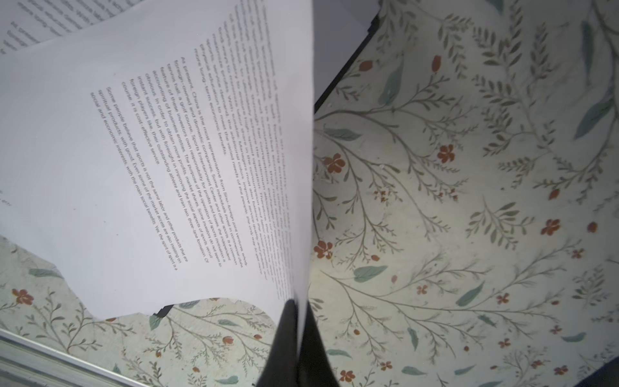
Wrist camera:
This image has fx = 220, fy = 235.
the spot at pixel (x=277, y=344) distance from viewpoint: 6.6 centimeters
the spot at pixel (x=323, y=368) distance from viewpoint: 6.0 centimeters
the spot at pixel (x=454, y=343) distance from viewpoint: 23.9 centimeters
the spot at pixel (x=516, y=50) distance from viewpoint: 15.2 centimeters
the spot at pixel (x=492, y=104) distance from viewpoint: 16.3 centimeters
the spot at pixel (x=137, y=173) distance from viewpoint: 16.8 centimeters
